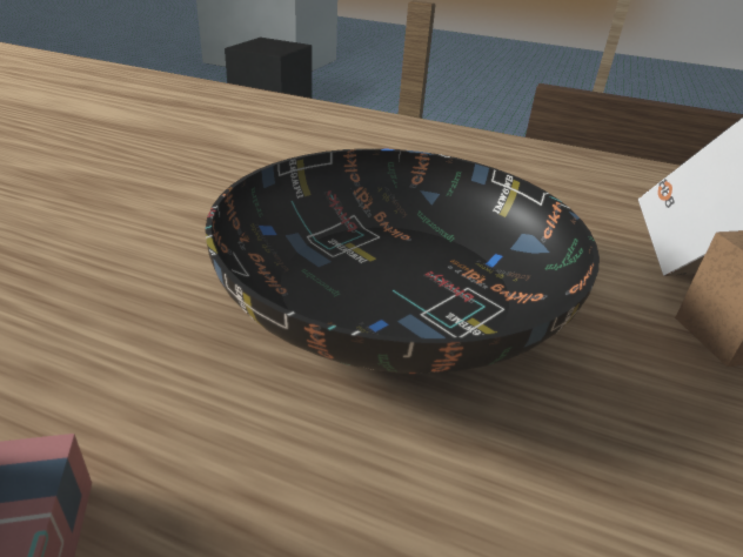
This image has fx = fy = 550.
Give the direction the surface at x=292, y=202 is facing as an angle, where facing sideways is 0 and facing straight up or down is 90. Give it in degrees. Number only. 42
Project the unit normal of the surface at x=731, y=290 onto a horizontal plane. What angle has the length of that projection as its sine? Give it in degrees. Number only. 90
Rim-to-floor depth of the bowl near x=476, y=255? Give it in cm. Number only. 3.5
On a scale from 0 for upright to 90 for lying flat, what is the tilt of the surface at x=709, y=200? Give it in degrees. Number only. 0
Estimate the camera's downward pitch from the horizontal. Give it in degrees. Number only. 34
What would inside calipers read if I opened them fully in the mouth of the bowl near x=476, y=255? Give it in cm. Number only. 16.4
